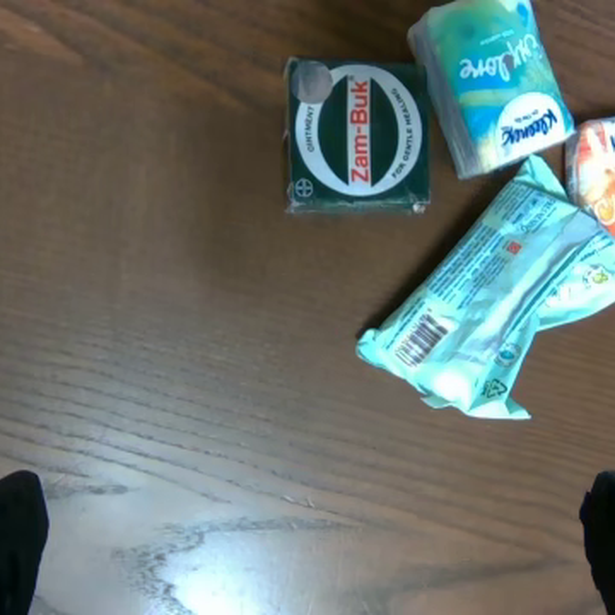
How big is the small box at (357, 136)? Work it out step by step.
Actual size ≈ 6.4 cm
Edges: (357, 62), (357, 212)
Size in pixels = 212 - 62 = 150 px
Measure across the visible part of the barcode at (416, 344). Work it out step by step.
Actual size ≈ 2.3 cm
Edges: (402, 361), (437, 321)
Size in pixels = √((437 - 402)² + (361 - 321)²) = 53 px
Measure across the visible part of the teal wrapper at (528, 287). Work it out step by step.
Actual size ≈ 10.9 cm
Edges: (423, 400), (593, 219)
Size in pixels = √((593 - 423)² + (400 - 219)²) = 248 px
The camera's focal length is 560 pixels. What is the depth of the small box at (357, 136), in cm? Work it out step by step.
Distance from the camera = focal length × actual size / size in pixels = 560 × 6.4 / 150 = 23.9 cm
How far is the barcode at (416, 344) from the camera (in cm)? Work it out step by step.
Distance from the camera = focal length × actual size / size in pixels = 560 × 2.3 / 53 = 24.3 cm
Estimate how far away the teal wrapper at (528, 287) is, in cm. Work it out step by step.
Distance from the camera = focal length × actual size / size in pixels = 560 × 10.9 / 248 = 24.6 cm
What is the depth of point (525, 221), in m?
0.248
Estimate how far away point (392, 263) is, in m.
0.267
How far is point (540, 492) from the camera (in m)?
0.282
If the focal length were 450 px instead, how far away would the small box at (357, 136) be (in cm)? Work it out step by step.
Distance from the camera = focal length × actual size / size in pixels = 450 × 6.4 / 150 = 19.2 cm
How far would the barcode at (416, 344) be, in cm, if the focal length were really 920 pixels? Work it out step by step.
Distance from the camera = focal length × actual size / size in pixels = 920 × 2.3 / 53 = 39.9 cm
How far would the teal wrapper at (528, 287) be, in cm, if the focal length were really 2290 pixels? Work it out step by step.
Distance from the camera = focal length × actual size / size in pixels = 2290 × 10.9 / 248 = 100.6 cm
